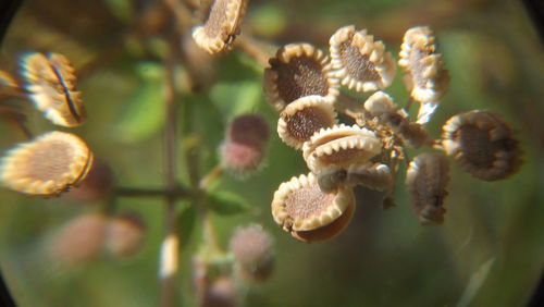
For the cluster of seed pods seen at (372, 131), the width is 0.018 meters.
